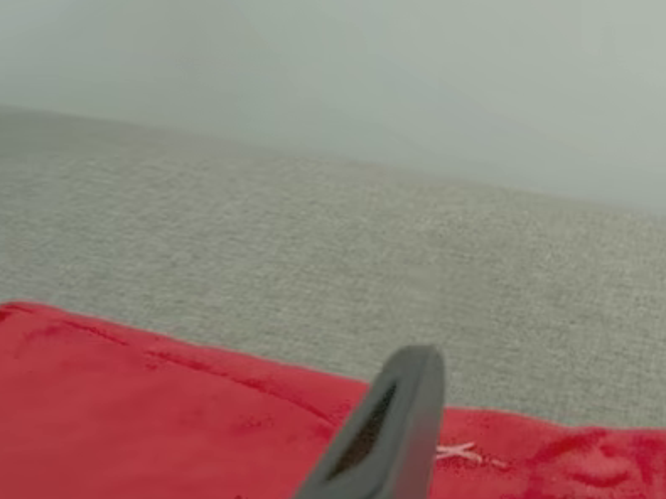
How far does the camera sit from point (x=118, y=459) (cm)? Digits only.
23.3
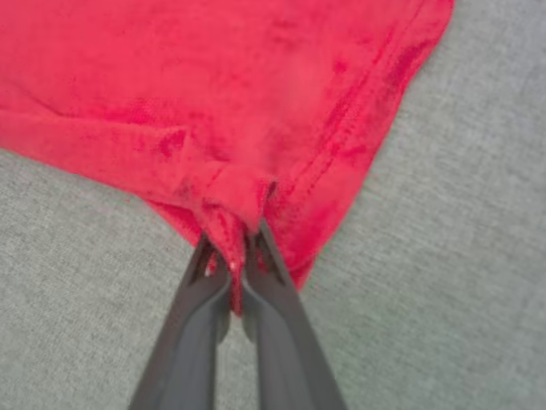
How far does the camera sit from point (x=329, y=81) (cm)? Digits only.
14.6
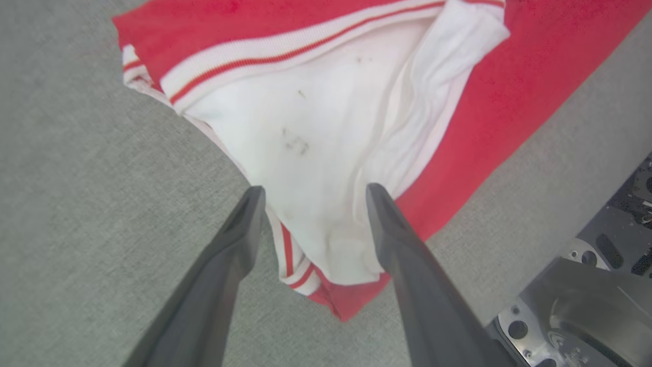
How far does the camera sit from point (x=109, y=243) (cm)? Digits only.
14.4
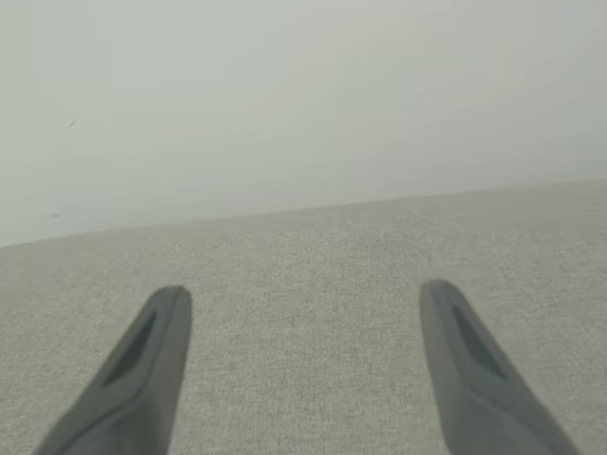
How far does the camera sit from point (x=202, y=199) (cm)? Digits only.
72.2
